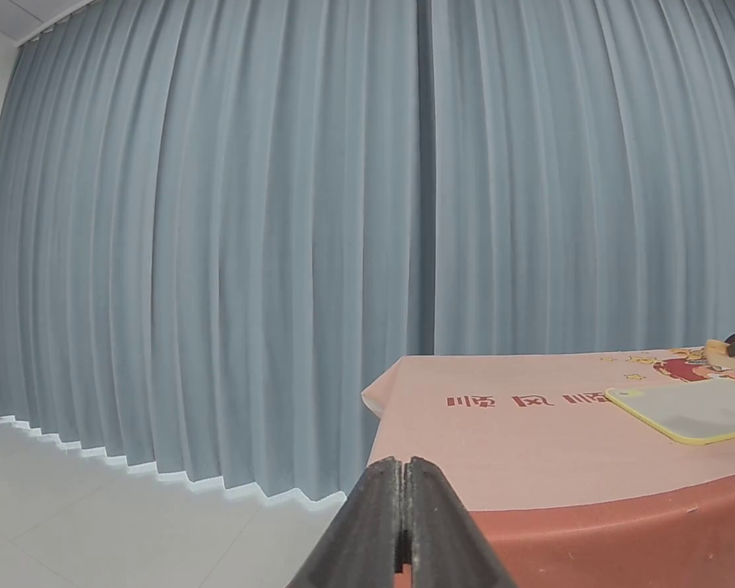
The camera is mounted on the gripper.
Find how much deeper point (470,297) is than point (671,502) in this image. roughly 1.06 m
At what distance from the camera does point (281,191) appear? roughly 1.35 m
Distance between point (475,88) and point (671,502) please roughly 1.45 m
